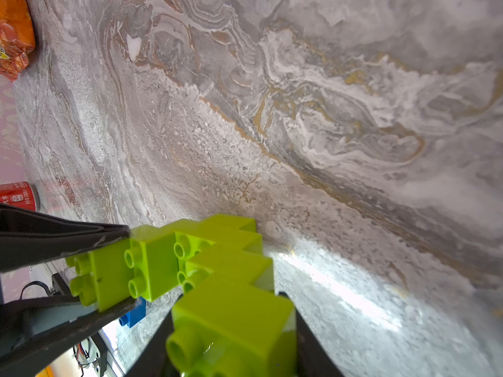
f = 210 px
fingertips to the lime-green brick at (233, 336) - 43 mm
